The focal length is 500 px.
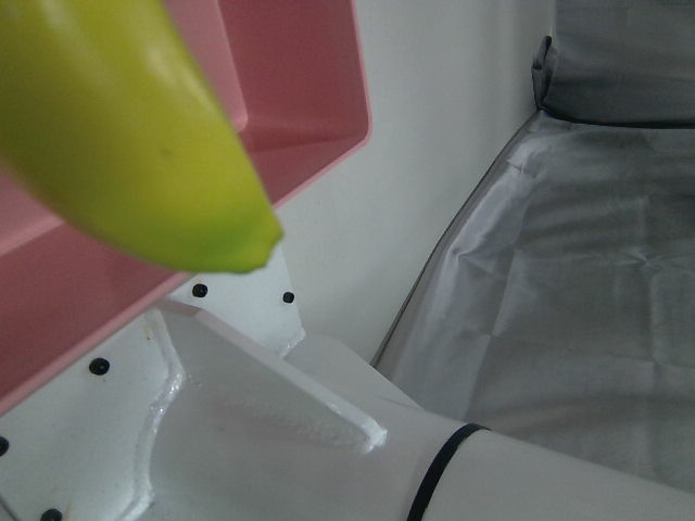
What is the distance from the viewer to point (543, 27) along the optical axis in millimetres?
1128

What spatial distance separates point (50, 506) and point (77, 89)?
257 millimetres

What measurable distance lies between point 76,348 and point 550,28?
1.285 m

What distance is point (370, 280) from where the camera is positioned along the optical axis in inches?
23.33

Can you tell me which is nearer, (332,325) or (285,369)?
(285,369)

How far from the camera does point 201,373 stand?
0.320 m

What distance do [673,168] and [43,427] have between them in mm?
1072

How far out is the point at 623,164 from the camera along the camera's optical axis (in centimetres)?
98.2

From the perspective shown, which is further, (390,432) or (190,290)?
(190,290)

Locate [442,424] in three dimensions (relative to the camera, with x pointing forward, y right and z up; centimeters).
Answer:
(28.4, 5.3, -9.3)

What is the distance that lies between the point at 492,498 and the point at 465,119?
0.655 metres

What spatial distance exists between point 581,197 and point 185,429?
0.805 m

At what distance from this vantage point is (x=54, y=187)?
12.7 centimetres

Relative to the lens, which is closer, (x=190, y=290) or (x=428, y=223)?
(x=190, y=290)

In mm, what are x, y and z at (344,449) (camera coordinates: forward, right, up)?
(269, -2, -102)

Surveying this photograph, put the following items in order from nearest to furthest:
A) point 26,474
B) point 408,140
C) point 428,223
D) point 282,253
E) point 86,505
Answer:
point 26,474 < point 86,505 < point 282,253 < point 408,140 < point 428,223

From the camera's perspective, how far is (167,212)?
13.3cm

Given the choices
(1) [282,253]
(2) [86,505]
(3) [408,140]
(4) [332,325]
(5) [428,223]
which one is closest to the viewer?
(2) [86,505]

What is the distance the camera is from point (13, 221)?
248 mm

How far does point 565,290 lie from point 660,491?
0.482 metres

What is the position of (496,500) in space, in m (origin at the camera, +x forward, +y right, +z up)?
(0.234, 0.069, -0.113)

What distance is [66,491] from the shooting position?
0.281 metres

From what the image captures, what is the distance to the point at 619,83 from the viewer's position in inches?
45.97
